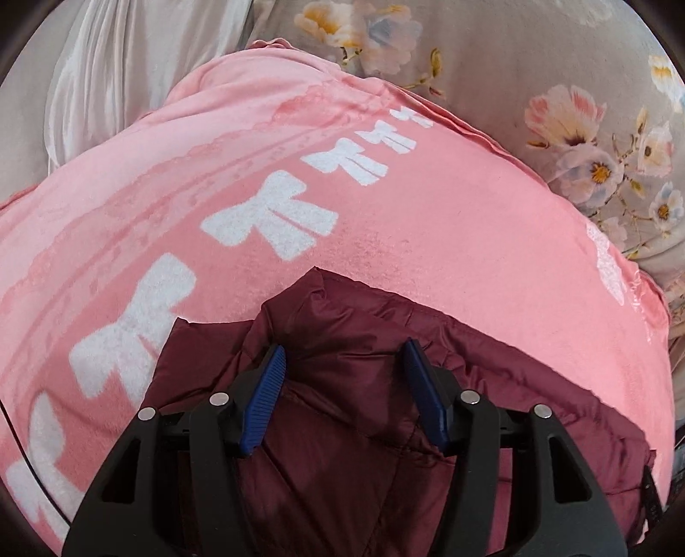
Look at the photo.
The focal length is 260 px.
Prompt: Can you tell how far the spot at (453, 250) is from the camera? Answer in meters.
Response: From where the picture was taken, the spot at (453, 250) is about 0.252 m away.

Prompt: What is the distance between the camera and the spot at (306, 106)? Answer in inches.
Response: The z-distance from the camera to the spot at (306, 106) is 14.2 in.

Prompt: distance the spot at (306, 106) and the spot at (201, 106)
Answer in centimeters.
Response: From the spot at (306, 106) to the spot at (201, 106) it is 17.6 cm.

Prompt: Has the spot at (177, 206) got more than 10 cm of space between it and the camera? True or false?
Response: True

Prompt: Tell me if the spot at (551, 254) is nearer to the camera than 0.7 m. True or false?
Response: True

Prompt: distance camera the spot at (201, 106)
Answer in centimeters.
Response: From the viewpoint of this photo, the spot at (201, 106) is 31.0 cm away.

